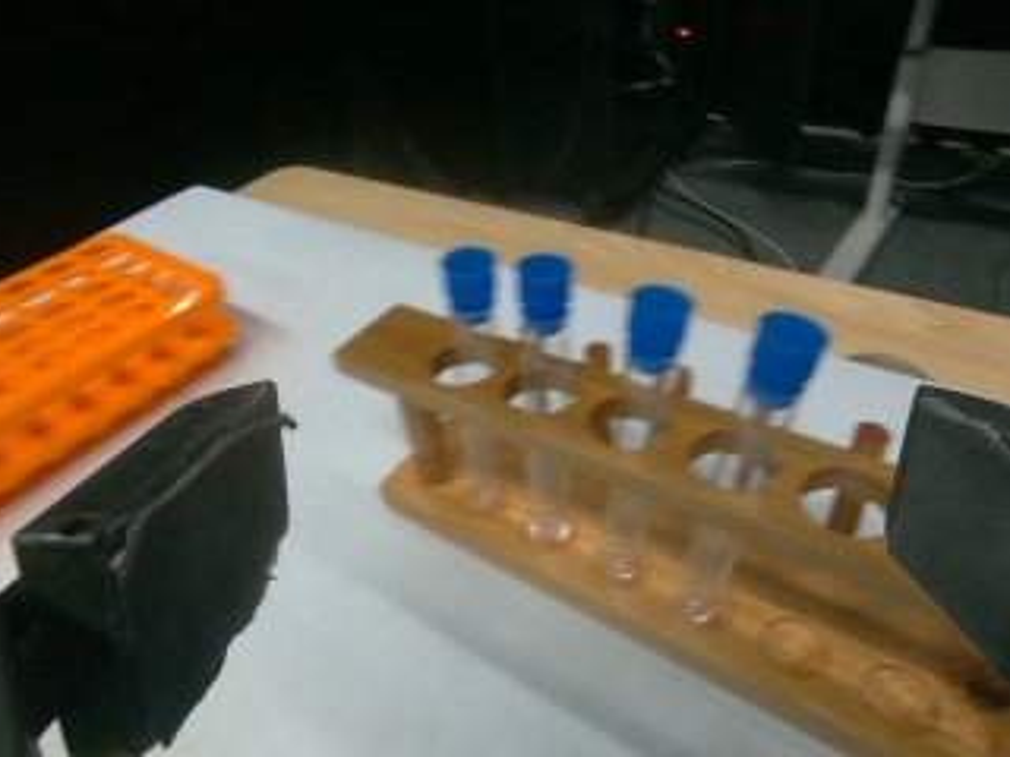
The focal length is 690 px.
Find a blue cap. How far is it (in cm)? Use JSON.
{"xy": [793, 339], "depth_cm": 15.5}
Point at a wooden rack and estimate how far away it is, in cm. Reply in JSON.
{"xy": [831, 645], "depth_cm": 21.2}
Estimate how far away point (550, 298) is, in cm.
18.9
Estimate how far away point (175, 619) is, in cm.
6.6
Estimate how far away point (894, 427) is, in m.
0.298
